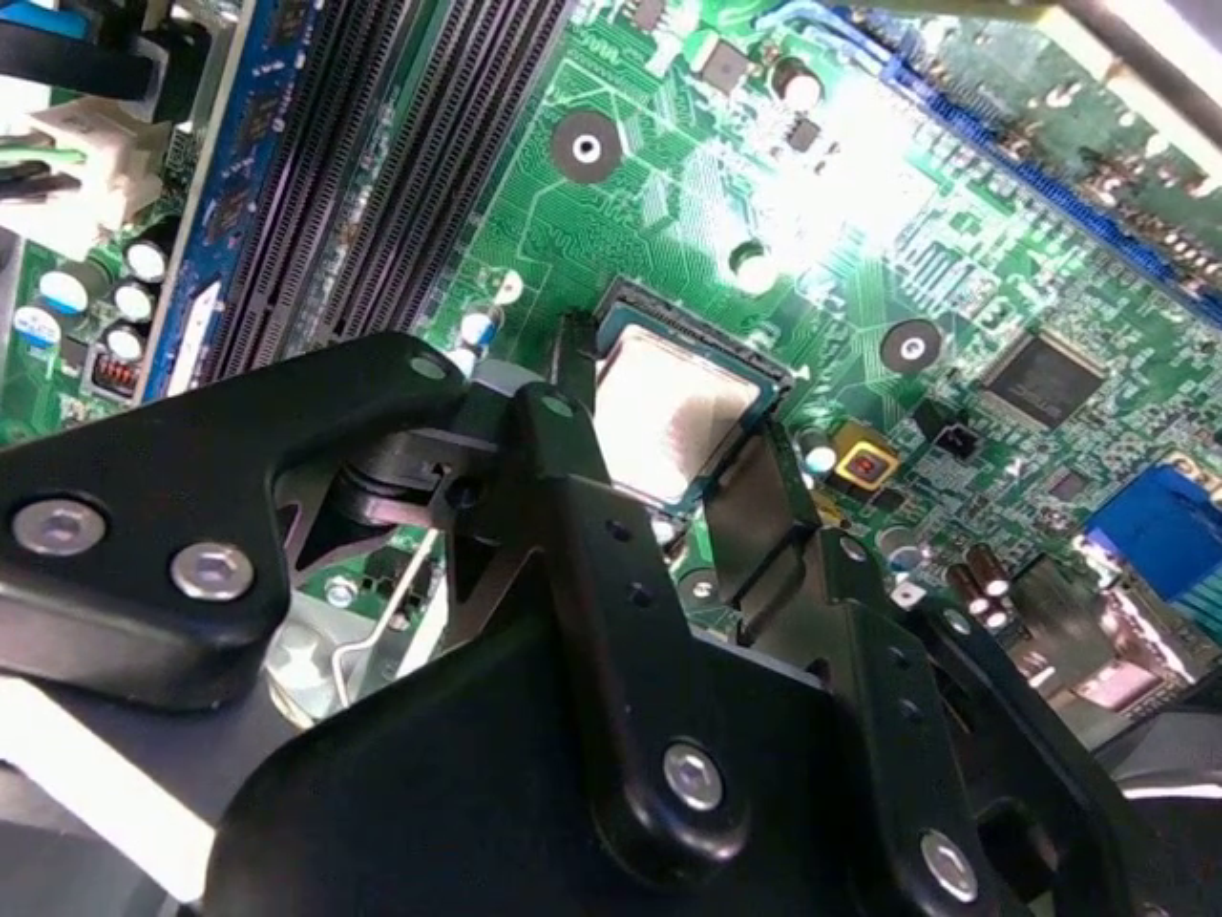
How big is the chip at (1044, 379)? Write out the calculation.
True size ≈ 1.6 cm
Edge pixels: (1022, 414), (1067, 346)
Size in the image = √((1067 - 1022)² + (414 - 346)²) = 82 px
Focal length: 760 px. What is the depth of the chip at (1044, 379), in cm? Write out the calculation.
Distance = focal length × true size / size in the image = 760 × 1.6 / 82 = 14.8 cm
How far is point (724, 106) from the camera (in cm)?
12.6
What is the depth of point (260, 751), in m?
0.064
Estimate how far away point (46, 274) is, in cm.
13.2
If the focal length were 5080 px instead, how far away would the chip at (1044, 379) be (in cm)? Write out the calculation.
Distance = focal length × true size / size in the image = 5080 × 1.6 / 82 = 99.1 cm
